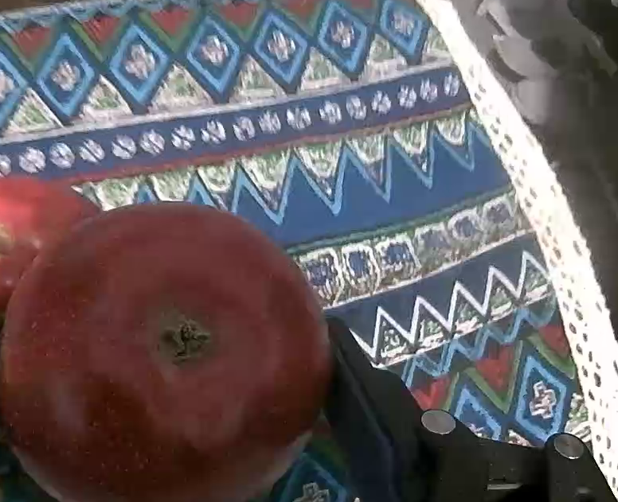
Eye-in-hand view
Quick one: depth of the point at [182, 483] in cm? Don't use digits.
Seven centimetres.

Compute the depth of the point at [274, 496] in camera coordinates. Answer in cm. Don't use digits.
Seventeen centimetres.

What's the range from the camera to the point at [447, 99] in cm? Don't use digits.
Twenty-four centimetres.

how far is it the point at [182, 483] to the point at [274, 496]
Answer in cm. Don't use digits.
Eleven centimetres.

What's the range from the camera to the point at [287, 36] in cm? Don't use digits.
Twenty-four centimetres.

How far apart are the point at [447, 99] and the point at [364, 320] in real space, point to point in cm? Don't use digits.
Twelve centimetres.

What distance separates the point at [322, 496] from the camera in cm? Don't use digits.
Seventeen centimetres.

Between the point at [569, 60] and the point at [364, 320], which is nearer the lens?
The point at [364, 320].

